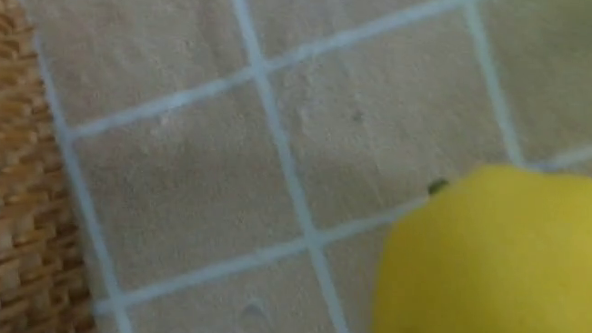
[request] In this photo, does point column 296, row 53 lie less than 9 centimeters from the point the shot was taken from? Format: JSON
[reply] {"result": false}
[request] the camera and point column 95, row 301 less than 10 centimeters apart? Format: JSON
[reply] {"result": false}
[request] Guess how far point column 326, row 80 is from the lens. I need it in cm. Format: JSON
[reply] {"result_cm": 17.0}
